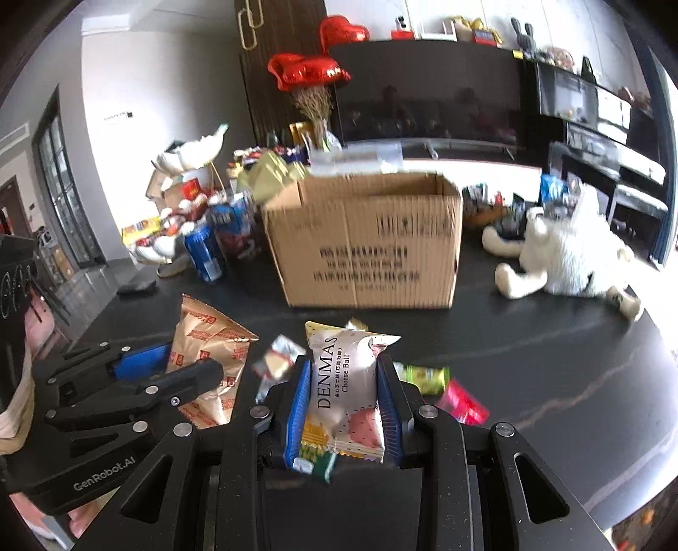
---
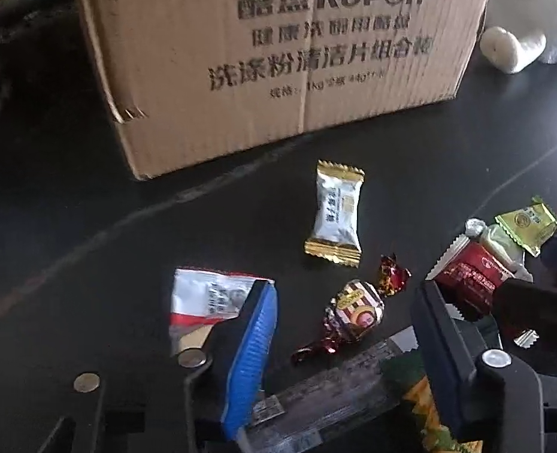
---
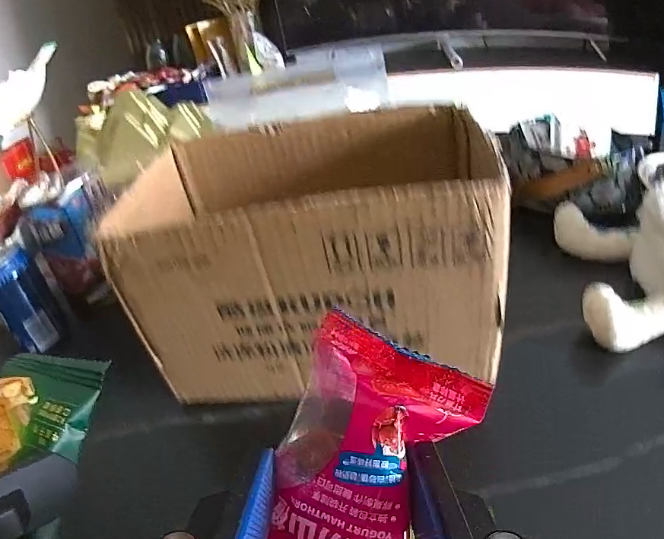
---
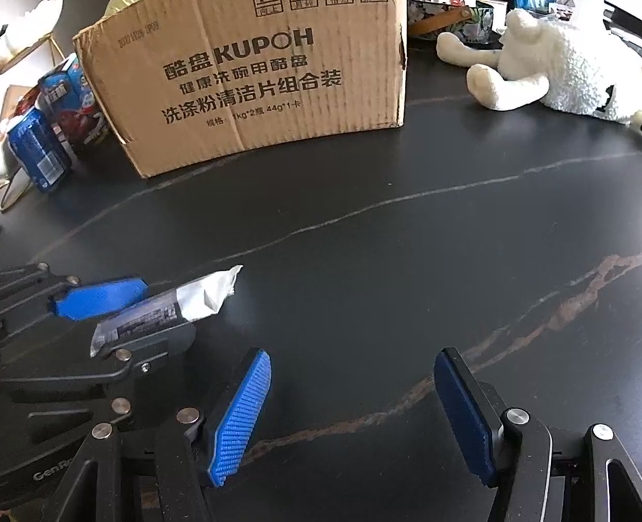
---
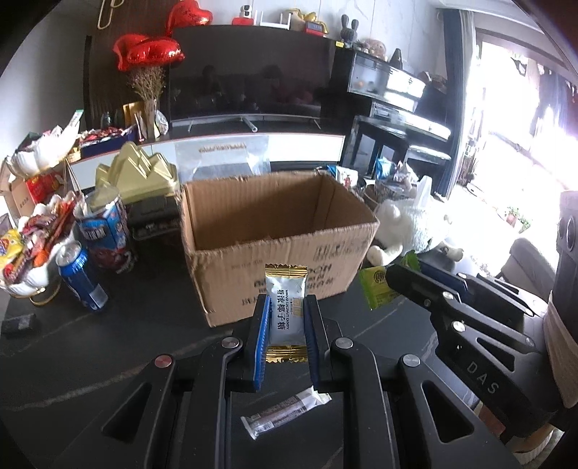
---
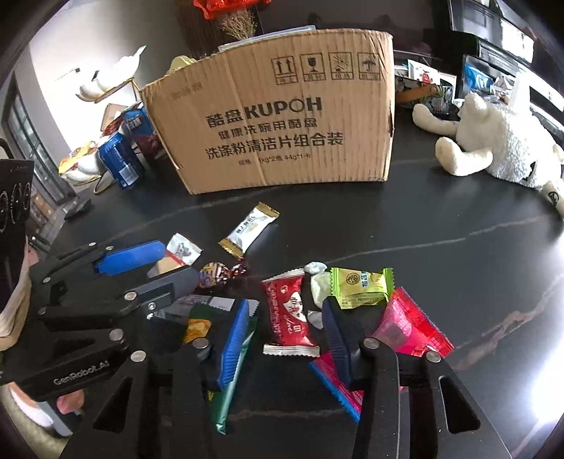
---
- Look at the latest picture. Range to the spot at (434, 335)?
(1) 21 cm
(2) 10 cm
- 2
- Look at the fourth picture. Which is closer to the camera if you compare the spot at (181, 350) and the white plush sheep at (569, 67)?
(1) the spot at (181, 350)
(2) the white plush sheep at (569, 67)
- 1
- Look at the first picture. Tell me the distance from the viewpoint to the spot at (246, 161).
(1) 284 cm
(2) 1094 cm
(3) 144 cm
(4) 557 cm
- 3
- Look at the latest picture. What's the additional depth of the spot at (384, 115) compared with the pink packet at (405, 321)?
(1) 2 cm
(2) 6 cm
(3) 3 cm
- 3
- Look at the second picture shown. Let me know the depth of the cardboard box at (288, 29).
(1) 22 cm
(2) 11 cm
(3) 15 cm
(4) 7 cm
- 3
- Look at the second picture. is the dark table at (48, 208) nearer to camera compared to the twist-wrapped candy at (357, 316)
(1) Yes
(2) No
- 2
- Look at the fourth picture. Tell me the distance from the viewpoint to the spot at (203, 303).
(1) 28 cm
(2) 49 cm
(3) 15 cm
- 3
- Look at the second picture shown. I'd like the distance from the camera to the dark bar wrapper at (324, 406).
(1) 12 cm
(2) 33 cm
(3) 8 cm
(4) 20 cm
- 1
